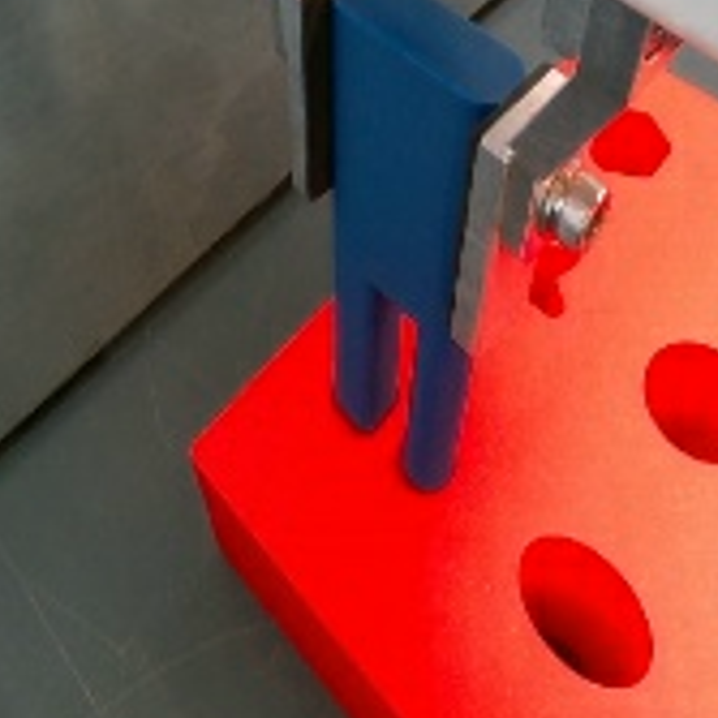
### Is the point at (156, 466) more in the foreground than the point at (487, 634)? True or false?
False

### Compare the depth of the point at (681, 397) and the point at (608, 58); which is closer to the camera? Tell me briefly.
It looks like the point at (608, 58) is nearer.

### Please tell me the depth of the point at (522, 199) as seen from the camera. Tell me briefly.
It's roughly 10.8 cm from the lens.

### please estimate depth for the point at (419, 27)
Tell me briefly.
The point at (419, 27) sits about 12.3 cm away.

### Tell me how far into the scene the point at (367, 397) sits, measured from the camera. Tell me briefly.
It's roughly 19.0 cm from the lens.

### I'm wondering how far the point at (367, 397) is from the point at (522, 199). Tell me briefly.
Approximately 9.0 cm.

